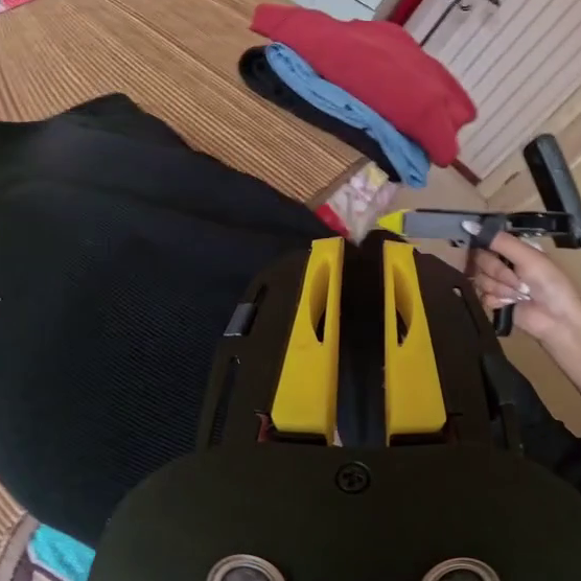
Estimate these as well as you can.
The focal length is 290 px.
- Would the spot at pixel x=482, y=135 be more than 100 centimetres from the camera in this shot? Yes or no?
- yes
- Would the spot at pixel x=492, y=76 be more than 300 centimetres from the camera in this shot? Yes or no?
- no
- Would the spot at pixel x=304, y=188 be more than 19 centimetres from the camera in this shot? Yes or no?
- yes
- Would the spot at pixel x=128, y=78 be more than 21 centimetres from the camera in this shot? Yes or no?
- yes
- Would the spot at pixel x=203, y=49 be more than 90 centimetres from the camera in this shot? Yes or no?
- no
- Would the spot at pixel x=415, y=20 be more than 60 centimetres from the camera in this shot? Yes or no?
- yes
